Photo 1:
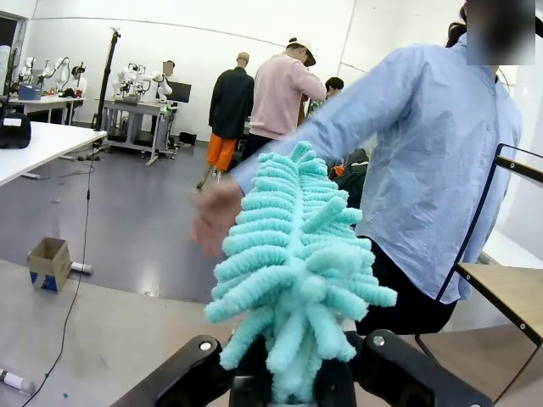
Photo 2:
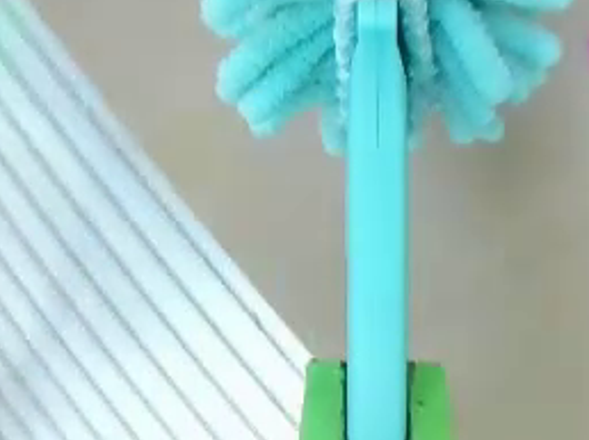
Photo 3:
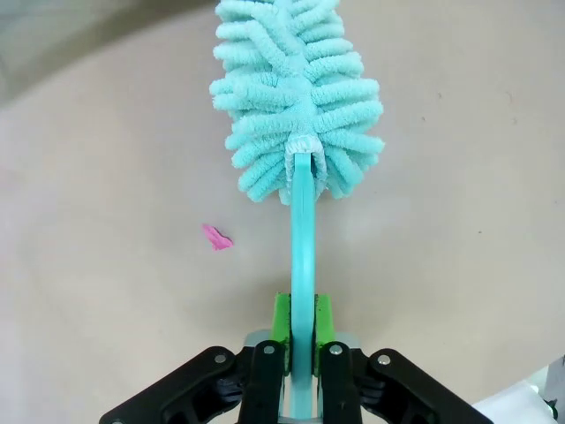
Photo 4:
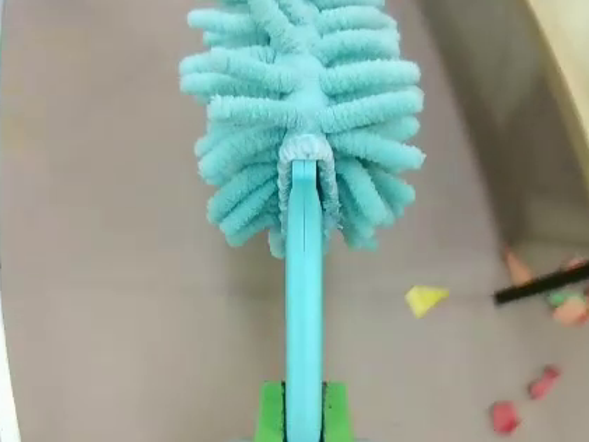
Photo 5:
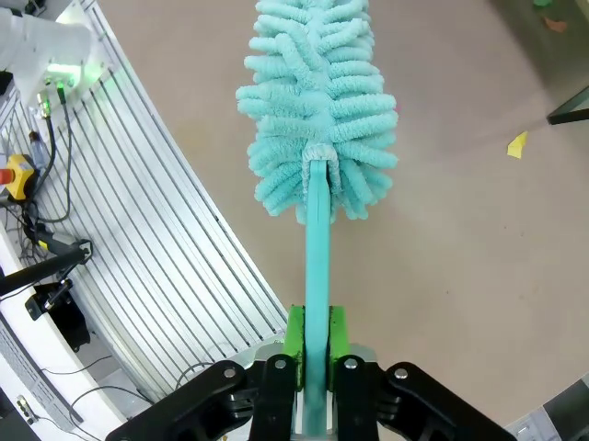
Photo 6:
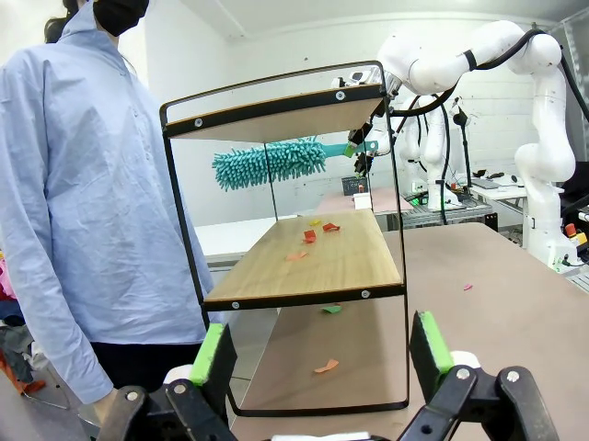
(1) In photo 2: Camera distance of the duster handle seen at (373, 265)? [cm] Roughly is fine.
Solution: 12
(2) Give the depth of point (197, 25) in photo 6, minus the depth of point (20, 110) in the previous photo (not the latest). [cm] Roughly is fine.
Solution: 191
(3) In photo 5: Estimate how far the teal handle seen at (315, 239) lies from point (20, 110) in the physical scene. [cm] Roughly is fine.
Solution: 85
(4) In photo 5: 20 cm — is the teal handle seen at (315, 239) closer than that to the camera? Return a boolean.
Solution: true
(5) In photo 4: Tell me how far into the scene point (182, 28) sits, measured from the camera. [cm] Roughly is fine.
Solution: 43
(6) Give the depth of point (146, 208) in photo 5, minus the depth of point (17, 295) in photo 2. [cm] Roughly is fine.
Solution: -11
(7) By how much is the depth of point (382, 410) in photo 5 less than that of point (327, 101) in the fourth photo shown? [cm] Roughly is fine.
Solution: 3
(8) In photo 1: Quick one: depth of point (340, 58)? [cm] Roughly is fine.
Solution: 571
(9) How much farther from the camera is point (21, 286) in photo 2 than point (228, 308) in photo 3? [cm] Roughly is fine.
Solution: 42
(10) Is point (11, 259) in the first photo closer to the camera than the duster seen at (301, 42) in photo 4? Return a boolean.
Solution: false
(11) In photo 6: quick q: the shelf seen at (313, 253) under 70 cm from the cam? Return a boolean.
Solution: true
